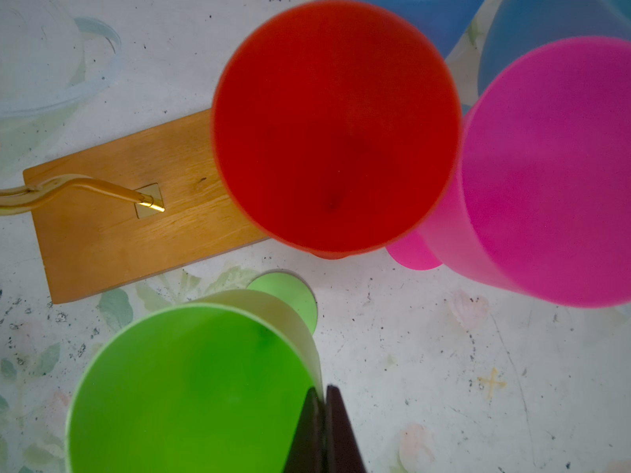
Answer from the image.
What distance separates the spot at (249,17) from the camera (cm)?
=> 27.7 cm
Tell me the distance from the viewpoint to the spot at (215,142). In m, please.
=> 0.092 m
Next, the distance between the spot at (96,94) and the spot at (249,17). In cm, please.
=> 16.9 cm
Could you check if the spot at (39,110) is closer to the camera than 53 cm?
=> Yes
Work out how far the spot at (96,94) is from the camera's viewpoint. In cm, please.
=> 27.9 cm
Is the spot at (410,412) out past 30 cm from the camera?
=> No
